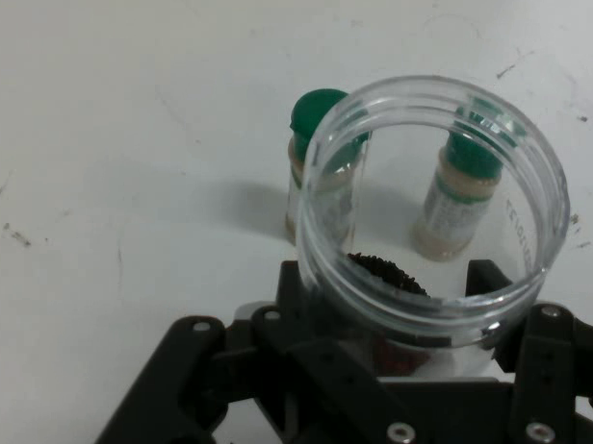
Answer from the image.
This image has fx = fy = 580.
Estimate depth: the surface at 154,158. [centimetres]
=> 39.7 centimetres
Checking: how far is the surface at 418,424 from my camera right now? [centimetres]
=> 9.5 centimetres
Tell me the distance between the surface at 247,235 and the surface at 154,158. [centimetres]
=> 9.1 centimetres
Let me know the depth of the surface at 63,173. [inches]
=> 15.2 inches
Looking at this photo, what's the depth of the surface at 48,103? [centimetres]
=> 42.3 centimetres
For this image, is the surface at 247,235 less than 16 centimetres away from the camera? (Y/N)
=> N
